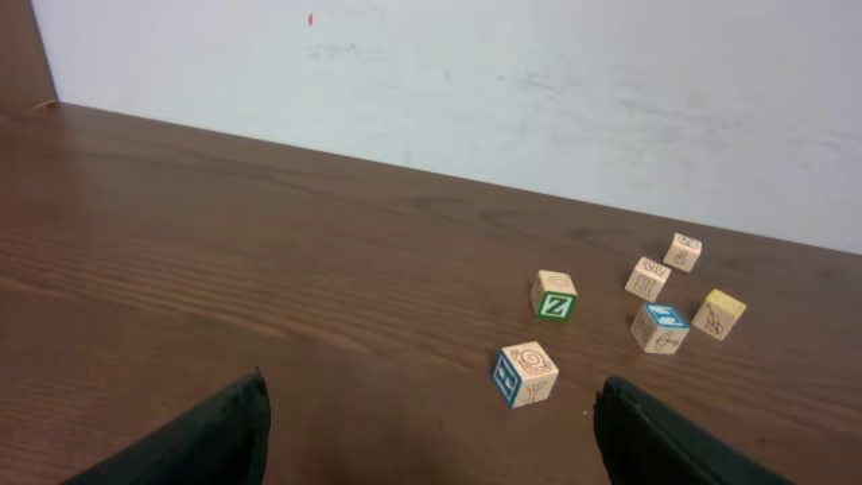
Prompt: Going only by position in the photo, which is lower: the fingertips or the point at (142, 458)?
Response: the point at (142, 458)

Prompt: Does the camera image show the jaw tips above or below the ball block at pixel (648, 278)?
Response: below

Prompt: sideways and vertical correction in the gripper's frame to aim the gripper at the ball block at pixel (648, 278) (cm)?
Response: right 20.8, down 14.5

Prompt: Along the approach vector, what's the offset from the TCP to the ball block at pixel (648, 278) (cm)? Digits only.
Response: 29.5

